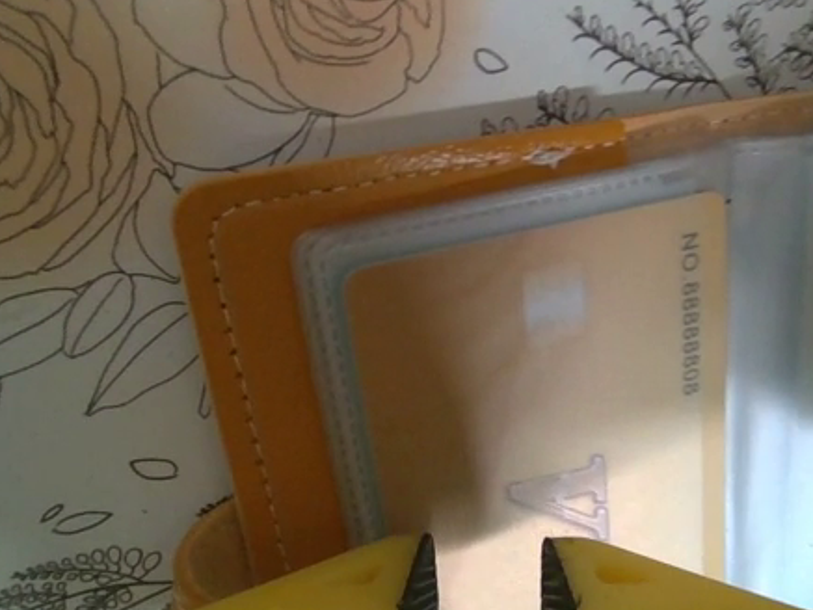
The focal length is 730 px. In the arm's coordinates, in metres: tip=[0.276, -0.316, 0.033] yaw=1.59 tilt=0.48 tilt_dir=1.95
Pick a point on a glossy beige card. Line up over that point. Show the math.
Glossy beige card: pixel (542, 363)
Spot straight below the gripper: (464, 536)
Offset right in the image ≈ 0.011 m
Offset up in the image ≈ 0.024 m
Image right, in the arm's axes = (cos(yaw), sin(yaw)) = (cos(1.59), sin(1.59)) = (-0.019, 1.000)
Image up, in the arm's axes = (-sin(yaw), cos(yaw)) = (-1.000, -0.019)
Move = offset right · image right + offset up · image up = 0.011 · (-0.019, 1.000) + 0.024 · (-1.000, -0.019) = (-0.024, 0.011) m
Goal = tip + move = (0.276, -0.316) + (-0.024, 0.011) = (0.252, -0.305) m
Distance to move = √((-0.024)² + 0.011²) = 0.026 m
Lined up already (within 0.02 m)? 0.026 ≥ 0.02, so no
